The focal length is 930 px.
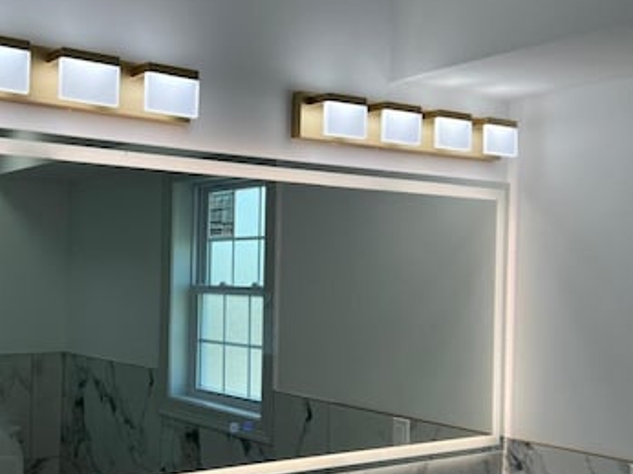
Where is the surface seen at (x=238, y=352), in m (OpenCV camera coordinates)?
(-0.19, 0.29, 2.27)

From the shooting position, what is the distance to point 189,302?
2162mm

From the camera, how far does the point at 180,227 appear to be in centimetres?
214

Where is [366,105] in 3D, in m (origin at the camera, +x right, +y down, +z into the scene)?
(0.13, -0.35, 2.50)

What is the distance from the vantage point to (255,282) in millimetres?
2300

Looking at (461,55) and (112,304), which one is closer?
(112,304)

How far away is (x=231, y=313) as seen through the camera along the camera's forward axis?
7.39 feet

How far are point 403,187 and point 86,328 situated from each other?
107 centimetres

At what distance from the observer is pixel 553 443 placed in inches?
109

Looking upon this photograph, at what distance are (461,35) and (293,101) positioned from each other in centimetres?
46

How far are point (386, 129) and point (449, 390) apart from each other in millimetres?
794

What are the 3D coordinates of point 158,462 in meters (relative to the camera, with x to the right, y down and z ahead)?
(-0.36, 0.52, 2.08)

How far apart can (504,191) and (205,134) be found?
109 cm

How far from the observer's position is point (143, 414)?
81.0 inches

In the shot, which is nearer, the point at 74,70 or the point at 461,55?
the point at 74,70

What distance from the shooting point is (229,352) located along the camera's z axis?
2.25 meters

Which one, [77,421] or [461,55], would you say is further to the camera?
[461,55]

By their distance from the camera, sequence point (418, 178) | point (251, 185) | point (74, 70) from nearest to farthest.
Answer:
1. point (74, 70)
2. point (251, 185)
3. point (418, 178)

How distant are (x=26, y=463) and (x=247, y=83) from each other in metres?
1.05

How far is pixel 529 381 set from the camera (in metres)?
2.84

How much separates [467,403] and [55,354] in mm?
1356

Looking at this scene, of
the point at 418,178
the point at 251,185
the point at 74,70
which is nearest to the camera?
the point at 74,70

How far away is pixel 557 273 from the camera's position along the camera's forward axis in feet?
9.12
